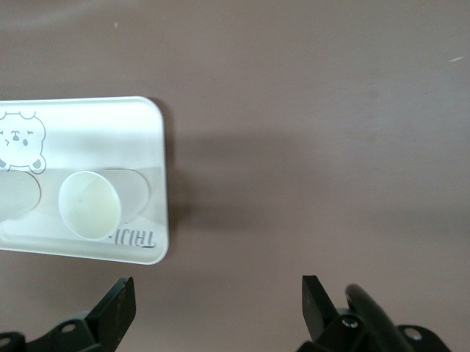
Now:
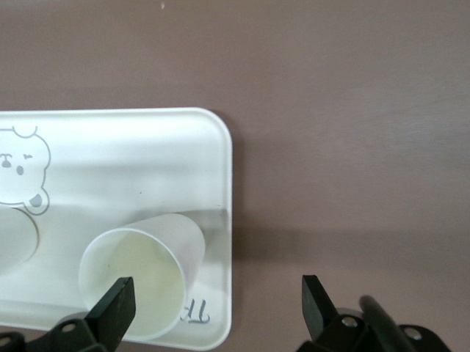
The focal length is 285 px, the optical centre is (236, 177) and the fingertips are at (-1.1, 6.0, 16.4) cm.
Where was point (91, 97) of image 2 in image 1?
[71, 90]
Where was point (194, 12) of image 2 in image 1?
[137, 29]
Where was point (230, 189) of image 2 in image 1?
[164, 153]
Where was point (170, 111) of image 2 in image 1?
[123, 99]
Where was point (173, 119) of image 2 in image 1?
[125, 104]
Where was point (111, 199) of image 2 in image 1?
[87, 162]
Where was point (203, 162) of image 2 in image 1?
[146, 134]
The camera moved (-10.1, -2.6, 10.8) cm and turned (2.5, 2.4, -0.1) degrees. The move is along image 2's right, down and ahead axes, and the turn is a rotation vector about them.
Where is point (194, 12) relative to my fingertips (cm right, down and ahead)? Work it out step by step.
In image 1: (137, 29)
Lens distortion: small
With the camera's turn undone = (137, 29) rotated by (-2.5, -2.4, 0.1) degrees = (126, 42)
Disparity in x = 126 − 194 = -68 px
Pixels from centre = 126 − 236 = -110 px
Depth = (focal length × move right − pixels from centre × move ahead) / disparity = (285 × (-10.1) − (-110) × 10.8) / (-68) = (-2878.5 − (-1188)) / (-68) = -1690.5 / (-68) = 24.9 cm
Right of the camera ≈ -3.7 cm
Down from the camera ≈ -14.6 cm
From the fingertips = (right, down, depth) − fingertips = (-3.7, -14.6, 24.9) − (-1.1, 6.0, 16.4) = (-2.6, -20.6, 8.5) cm
Between the fingers? no
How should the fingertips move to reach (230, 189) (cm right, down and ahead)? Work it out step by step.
In image 1: (164, 153)
Lens distortion: small
With the camera's turn undone = (164, 153) rotated by (-2.5, -2.4, 0.1) degrees = (151, 165)
Disparity in x = 151 − 230 = -79 px
Pixels from centre = 151 − 236 = -85 px
Depth = (focal length × move right − pixels from centre × move ahead) / disparity = (285 × (-10.1) − (-85) × 10.8) / (-79) = (-2878.5 − (-918)) / (-79) = -1960.5 / (-79) = 24.8 cm
Right of the camera = (x − centre x) × depth / focal length = (230 − 236) × 24.8 / 285 = -0.5 cm
Down from the camera = (y − centre y) × depth / focal length = (189 − 177) × 24.8 / 285 = 1.0 cm
From the fingertips = (right, down, depth) − fingertips = (-0.5, 1.0, 24.8) − (-1.1, 6.0, 16.4) = (0.6, -5.0, 8.4) cm
Between the fingers? no
